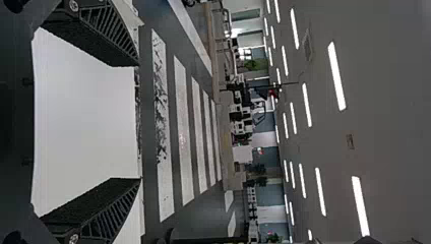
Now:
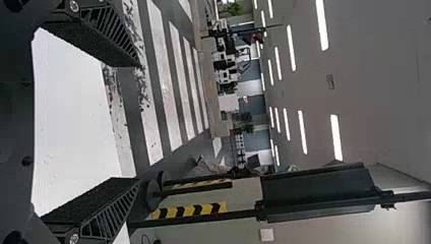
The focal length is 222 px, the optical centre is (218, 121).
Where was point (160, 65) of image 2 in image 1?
[179, 117]
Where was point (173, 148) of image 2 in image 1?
[184, 202]
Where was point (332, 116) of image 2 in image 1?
[354, 177]
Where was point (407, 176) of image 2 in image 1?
out of view
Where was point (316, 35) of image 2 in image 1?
[332, 95]
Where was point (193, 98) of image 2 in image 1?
[208, 149]
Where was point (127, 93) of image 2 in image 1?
[146, 144]
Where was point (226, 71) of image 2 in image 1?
[241, 122]
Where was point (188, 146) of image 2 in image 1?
[200, 200]
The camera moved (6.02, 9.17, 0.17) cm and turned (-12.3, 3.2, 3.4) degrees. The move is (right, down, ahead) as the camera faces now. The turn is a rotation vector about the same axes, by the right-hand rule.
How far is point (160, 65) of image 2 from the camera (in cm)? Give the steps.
Match in image 1: (179, 117)
Lens distortion: small
With the camera's turn undone = (179, 117) rotated by (12.3, -3.2, -3.4) degrees = (163, 71)
Shift in y = 71 − 65 = 6 px, too small to triangulate
Estimated depth ≈ 322.1 cm
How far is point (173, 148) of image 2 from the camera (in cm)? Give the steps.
Match in image 1: (184, 202)
Lens distortion: small
With the camera's turn undone = (184, 202) rotated by (12.3, -3.2, -3.4) degrees = (177, 154)
Shift in y = 154 − 148 = 6 px, too small to triangulate
Estimated depth ≈ 327.6 cm
